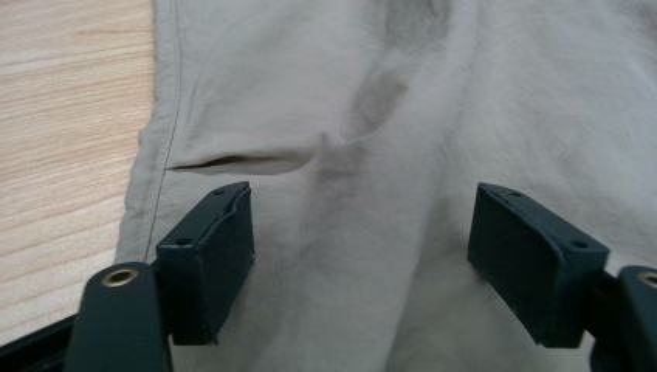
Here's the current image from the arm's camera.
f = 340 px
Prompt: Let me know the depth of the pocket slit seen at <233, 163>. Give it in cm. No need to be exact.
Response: ~11 centimeters

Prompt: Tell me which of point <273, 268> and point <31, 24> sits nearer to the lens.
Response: point <273, 268>

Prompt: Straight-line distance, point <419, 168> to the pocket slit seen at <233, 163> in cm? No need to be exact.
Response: ~6 centimeters

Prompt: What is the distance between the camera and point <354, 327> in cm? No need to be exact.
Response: ~8 centimeters

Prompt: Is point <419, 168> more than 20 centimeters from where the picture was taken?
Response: no

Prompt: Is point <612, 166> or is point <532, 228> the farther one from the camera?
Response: point <612, 166>

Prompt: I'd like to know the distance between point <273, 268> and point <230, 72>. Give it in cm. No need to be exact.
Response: ~8 centimeters

